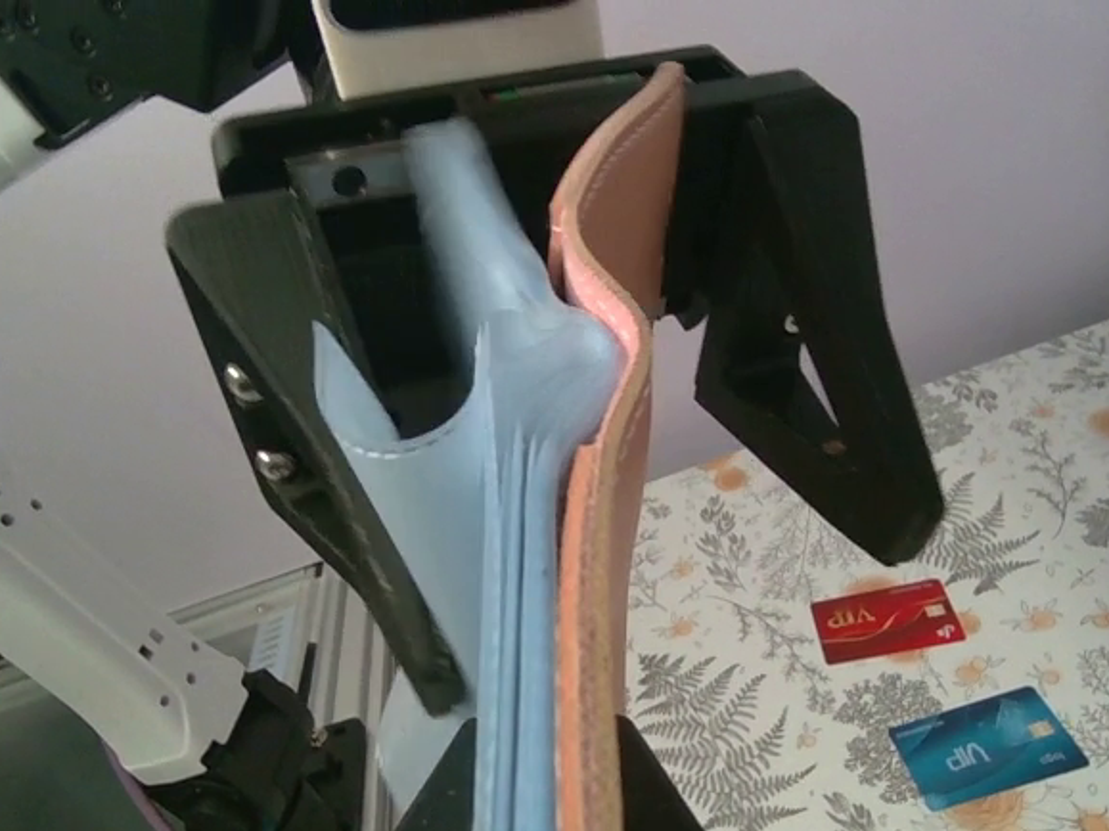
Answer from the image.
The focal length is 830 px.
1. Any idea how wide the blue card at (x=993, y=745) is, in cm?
5.0 centimetres
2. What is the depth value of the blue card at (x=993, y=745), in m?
0.450 metres
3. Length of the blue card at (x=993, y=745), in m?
0.085 metres
